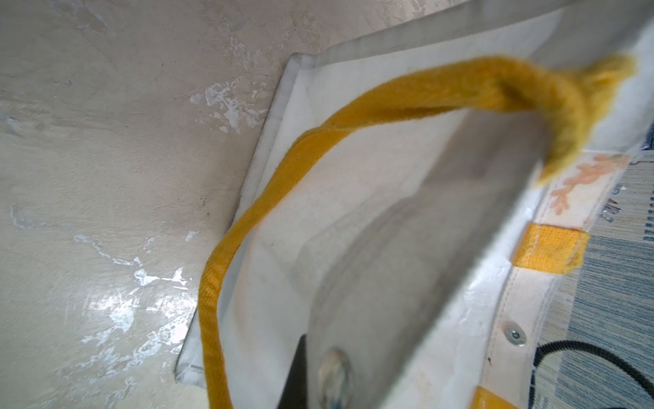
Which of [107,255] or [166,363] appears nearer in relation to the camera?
[107,255]

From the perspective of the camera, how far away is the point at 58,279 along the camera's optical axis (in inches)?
6.81

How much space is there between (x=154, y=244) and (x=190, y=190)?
0.05 m

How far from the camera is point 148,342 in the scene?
208 millimetres

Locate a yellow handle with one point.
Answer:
[248, 219]

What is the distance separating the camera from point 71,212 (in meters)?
0.17

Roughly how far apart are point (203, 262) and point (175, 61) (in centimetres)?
16.8

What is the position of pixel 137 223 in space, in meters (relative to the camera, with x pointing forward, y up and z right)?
(0.193, -0.018, -0.153)

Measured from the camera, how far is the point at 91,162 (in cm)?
17.3

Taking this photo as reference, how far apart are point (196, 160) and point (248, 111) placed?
2.58 inches

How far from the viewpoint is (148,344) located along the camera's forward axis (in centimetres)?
20.8

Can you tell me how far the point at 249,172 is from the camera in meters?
0.23

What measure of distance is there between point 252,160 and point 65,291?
17.5 cm

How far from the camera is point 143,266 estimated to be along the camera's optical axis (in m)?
0.20

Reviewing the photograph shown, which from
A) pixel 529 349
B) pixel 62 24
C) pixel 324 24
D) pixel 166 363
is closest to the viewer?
pixel 62 24

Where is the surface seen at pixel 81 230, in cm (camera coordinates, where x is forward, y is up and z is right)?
(17.6, -2.2, -18.3)

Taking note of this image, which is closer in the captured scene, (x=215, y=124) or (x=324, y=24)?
(x=215, y=124)

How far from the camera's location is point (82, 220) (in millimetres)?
176
